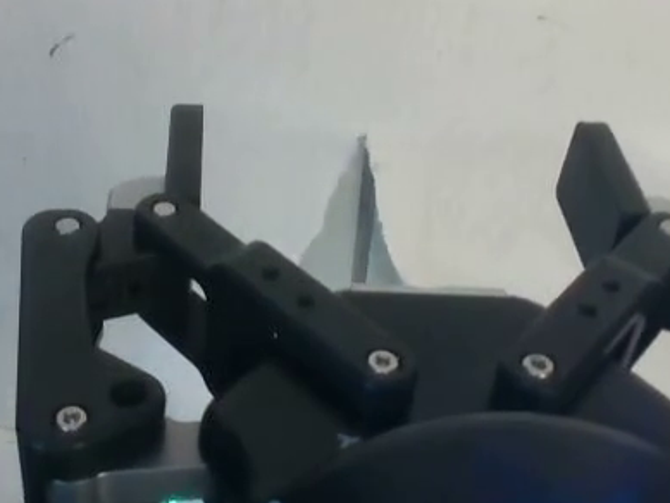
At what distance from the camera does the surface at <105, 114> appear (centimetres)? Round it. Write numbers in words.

Fifty-one centimetres

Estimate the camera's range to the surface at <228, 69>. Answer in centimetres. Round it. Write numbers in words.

Fifty centimetres

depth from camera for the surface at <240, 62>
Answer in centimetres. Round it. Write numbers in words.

Fifty centimetres

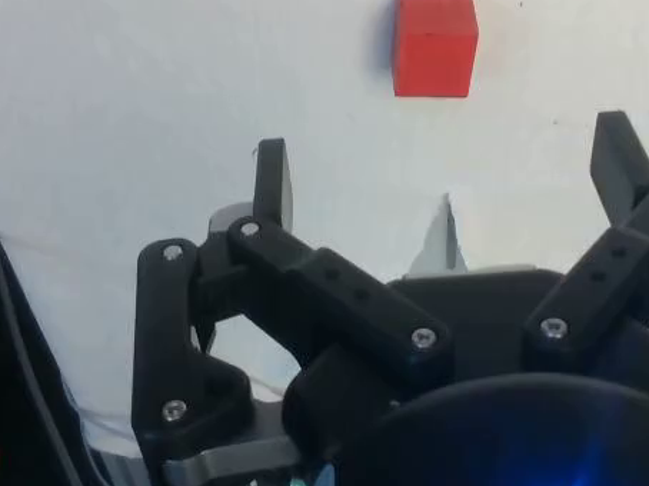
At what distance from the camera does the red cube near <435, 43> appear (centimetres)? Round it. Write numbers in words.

Fifty-five centimetres

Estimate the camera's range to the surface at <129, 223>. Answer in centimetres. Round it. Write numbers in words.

Seventy-two centimetres

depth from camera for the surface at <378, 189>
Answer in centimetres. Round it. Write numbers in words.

Seventy centimetres

